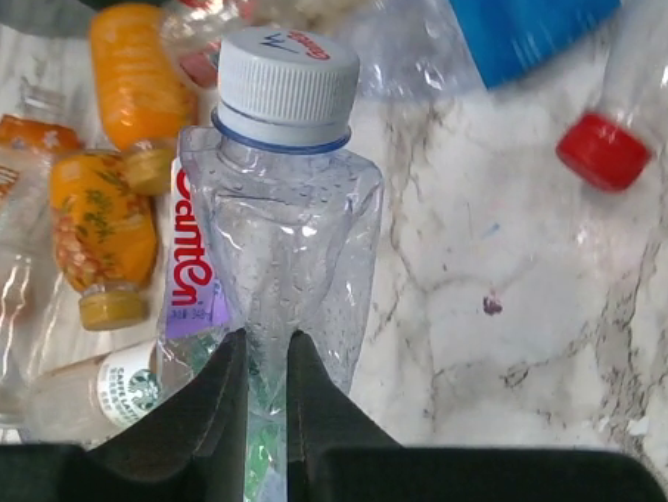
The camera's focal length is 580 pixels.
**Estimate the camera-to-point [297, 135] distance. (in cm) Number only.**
12.5

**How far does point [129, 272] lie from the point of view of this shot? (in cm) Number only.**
37.7

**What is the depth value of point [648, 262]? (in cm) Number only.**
24.6

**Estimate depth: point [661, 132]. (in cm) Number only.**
25.1

